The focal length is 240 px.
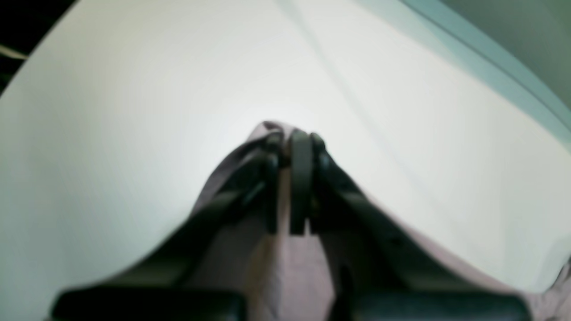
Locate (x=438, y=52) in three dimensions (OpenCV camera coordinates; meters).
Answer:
(0.220, -0.165, 0.358)

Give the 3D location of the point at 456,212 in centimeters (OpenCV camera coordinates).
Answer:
(18.8, 5.6, 27.2)

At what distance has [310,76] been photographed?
0.875 feet

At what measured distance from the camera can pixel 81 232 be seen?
162 mm

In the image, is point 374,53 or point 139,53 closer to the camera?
point 139,53

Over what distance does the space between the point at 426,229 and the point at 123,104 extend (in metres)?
0.30

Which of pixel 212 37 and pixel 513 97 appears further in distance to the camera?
pixel 513 97

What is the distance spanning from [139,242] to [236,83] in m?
0.16

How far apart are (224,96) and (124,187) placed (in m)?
0.11

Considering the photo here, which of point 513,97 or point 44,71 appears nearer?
point 44,71

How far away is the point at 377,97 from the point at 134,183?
26.2 cm

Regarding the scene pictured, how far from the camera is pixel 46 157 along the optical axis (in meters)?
0.17

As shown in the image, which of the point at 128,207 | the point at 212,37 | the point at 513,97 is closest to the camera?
the point at 128,207

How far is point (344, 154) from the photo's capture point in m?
0.25

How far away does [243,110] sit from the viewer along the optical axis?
0.750 ft

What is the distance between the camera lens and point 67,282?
0.15 meters

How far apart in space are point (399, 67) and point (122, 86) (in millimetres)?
315

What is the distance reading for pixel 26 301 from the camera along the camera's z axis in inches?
5.63

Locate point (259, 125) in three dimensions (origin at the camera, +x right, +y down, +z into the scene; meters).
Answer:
(-0.029, -0.036, 0.229)

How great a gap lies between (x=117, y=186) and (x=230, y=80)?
132 millimetres

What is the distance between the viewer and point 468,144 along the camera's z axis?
12.36 inches

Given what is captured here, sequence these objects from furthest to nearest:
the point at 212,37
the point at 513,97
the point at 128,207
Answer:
the point at 513,97 > the point at 212,37 > the point at 128,207

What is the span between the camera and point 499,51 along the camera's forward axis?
16.58 inches
